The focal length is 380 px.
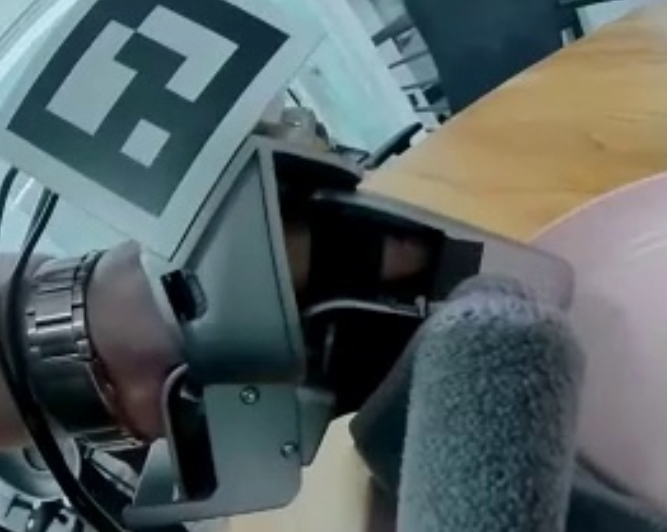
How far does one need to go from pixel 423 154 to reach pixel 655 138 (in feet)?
0.907

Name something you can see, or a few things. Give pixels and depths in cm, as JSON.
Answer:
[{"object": "cloth", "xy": [484, 467], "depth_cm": 5.7}]

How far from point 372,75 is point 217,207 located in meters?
2.649

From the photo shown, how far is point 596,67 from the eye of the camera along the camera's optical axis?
34.9cm

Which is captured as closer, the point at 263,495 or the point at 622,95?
the point at 263,495

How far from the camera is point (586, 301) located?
0.135 metres

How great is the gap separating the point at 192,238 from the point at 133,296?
3.2 centimetres

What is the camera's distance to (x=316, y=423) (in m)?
0.117

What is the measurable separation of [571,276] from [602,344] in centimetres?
3.2

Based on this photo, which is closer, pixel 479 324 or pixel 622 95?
pixel 479 324

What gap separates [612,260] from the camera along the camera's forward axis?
5.32 inches

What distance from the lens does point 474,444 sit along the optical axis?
5.9 centimetres

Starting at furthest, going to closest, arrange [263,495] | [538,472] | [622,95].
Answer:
1. [622,95]
2. [263,495]
3. [538,472]

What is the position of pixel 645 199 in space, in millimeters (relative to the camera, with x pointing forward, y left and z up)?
(128, -127, 35)

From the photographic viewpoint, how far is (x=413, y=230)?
0.109 metres

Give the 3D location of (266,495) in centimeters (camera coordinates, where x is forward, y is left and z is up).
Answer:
(11.1, 2.5, -6.9)

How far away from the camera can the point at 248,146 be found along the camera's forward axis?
87 millimetres

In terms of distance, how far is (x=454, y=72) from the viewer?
1155 millimetres
